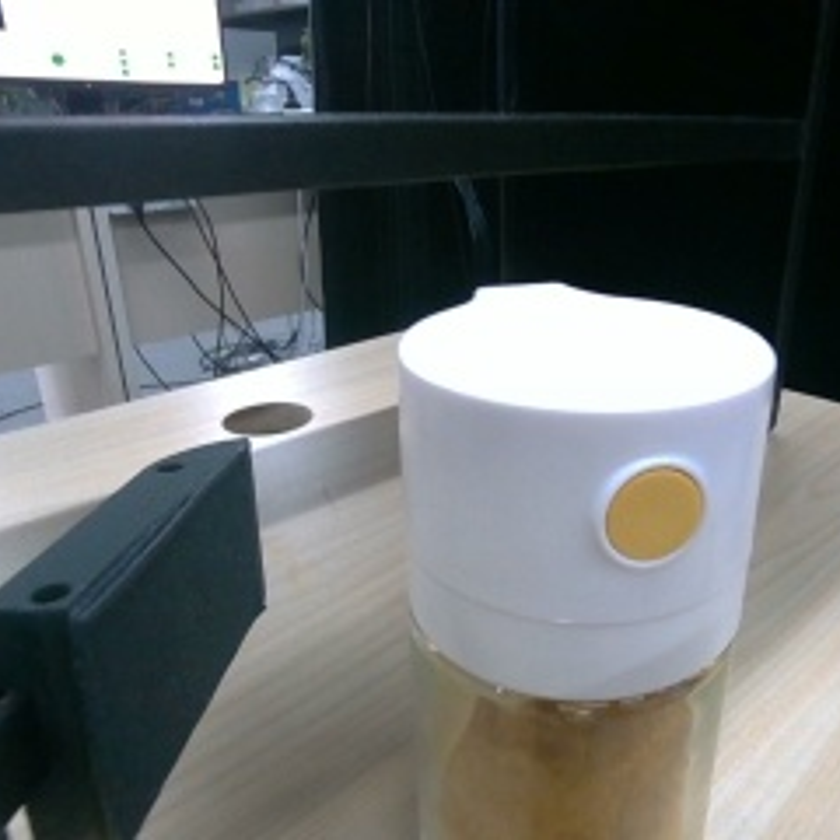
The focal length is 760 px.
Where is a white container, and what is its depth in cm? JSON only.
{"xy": [586, 397], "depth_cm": 10.6}
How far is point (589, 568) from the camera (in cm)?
11.0
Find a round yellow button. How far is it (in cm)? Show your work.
Location: (652, 516)
Opposite edges: (617, 551), (691, 477)
Apparent span = √((691 - 617)² + (551 - 477)²) = 105 px
Actual span ≈ 1.5 cm
Distance = focal length · actual span / apparent span = 760 · 1.5 / 105 = 10.9 cm
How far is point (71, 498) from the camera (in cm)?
36.8
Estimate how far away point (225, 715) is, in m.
0.236
